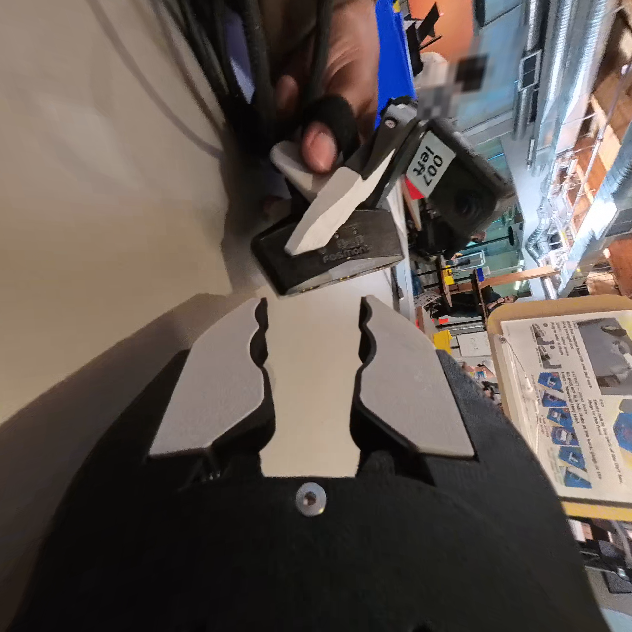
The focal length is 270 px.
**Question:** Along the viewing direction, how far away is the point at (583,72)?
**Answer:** It's 3.809 m away.

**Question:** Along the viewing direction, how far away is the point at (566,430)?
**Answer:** It's 0.421 m away.

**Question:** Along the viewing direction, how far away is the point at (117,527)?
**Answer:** It's 0.049 m away.

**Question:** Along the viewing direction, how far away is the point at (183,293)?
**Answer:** It's 0.137 m away.

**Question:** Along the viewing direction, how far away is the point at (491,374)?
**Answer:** It's 3.531 m away.

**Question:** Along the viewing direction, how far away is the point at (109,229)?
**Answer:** It's 0.113 m away.

